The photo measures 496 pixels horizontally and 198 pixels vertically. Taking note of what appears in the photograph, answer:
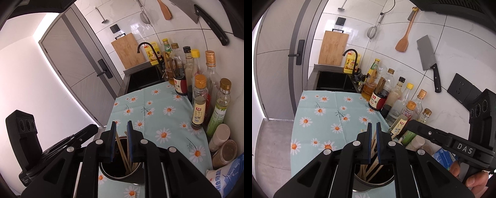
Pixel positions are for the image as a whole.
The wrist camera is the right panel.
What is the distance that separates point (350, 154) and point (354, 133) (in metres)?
0.340

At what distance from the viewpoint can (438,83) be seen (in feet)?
1.025

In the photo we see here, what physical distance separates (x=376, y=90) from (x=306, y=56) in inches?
33.82

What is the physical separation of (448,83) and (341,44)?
3.149 ft

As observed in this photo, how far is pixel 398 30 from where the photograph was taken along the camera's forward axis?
0.513 metres

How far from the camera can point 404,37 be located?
466 millimetres

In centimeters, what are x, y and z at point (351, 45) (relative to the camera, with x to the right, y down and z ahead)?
(-24.7, -60.0, 86.5)

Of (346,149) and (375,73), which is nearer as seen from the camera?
(346,149)

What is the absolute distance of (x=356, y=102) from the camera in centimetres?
58.4

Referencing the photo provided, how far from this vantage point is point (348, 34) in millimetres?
759

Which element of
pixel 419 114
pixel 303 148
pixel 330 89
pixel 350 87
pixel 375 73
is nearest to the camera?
pixel 303 148

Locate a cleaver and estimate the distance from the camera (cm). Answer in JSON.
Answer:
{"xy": [429, 59], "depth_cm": 34.6}

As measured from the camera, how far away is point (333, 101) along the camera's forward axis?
507mm

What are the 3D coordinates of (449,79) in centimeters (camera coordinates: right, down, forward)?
(30.4, -9.1, 28.0)

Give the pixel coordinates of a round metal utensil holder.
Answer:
(374, 184)

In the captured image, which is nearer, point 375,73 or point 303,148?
point 303,148

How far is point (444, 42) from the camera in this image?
268 mm

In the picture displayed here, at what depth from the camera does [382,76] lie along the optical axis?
508mm

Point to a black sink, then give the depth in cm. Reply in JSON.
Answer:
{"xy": [334, 82], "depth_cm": 94.5}

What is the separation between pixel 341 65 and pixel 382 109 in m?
0.732
